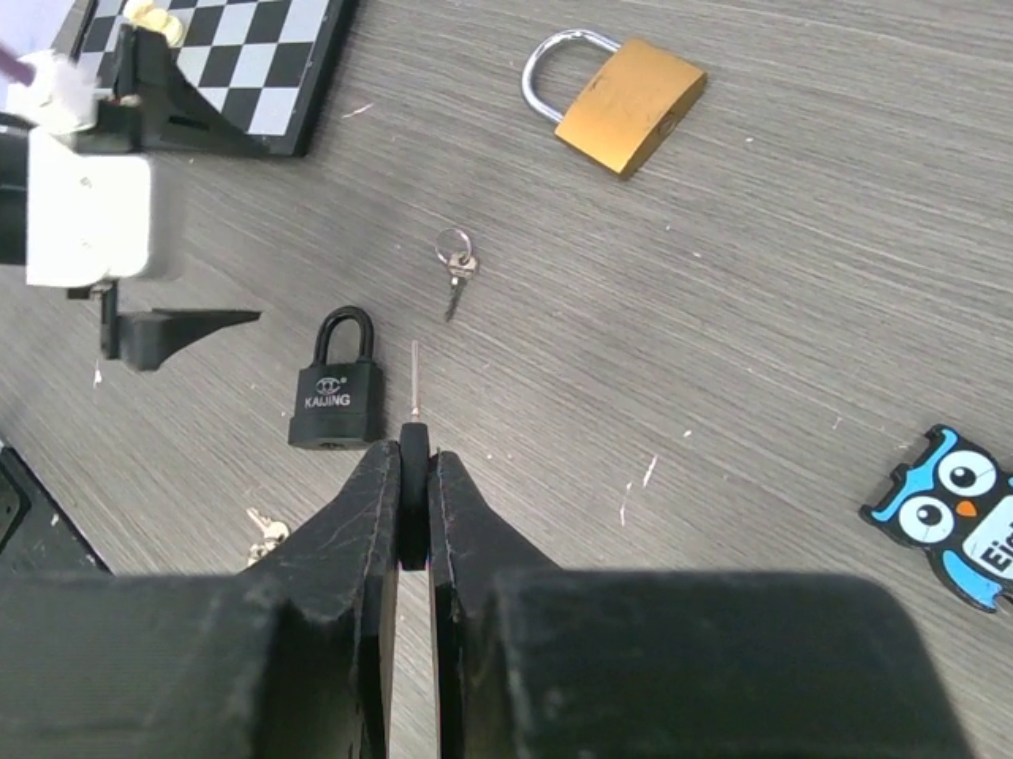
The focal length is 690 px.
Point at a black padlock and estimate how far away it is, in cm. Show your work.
Position in the image: (339, 391)
Edge pixels: (299, 377), (383, 377)
Size in pixels = 383 - 299 = 84 px
Physical size ≈ 5.2 cm
Distance from the camera = focal length × physical size / size in pixels = 690 × 5.2 / 84 = 42.7 cm
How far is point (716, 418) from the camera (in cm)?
32.5
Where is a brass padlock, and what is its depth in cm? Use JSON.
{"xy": [629, 109], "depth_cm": 36.1}
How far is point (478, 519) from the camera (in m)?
0.100
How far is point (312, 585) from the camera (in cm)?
7.4
